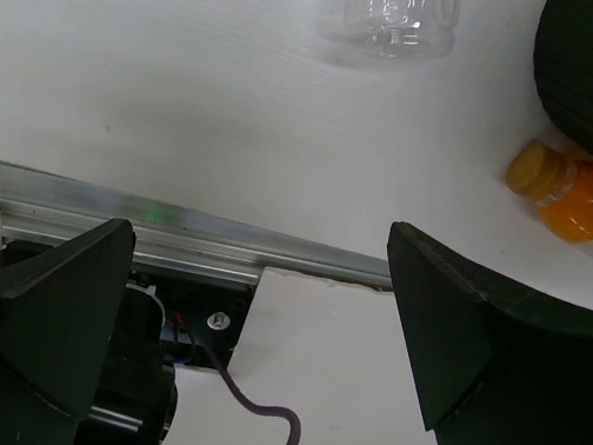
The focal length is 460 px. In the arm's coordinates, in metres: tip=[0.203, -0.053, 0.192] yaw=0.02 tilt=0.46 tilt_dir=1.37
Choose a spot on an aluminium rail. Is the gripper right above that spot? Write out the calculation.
Aluminium rail: at (202, 233)
Spot straight below the gripper: (240, 90)
Error right in the image ≈ -0.034 m
Error up in the image ≈ -0.119 m
Image right, in the arm's axes = (cos(yaw), sin(yaw)) = (cos(0.02), sin(0.02)) = (1.000, 0.020)
Image up, in the arm's axes = (-sin(yaw), cos(yaw)) = (-0.020, 1.000)
Move = error right × image right + error up × image up = -0.034 × (1.000, 0.020) + (-0.119) × (-0.020, 1.000) = (-0.032, -0.120) m
Goal = tip + move = (0.203, -0.053) + (-0.032, -0.120) = (0.171, -0.173) m
Length of the move = √((-0.032)² + (-0.120)²) = 0.124 m
Lined up (within 0.02 m)? 0.124 ≥ 0.02, so no
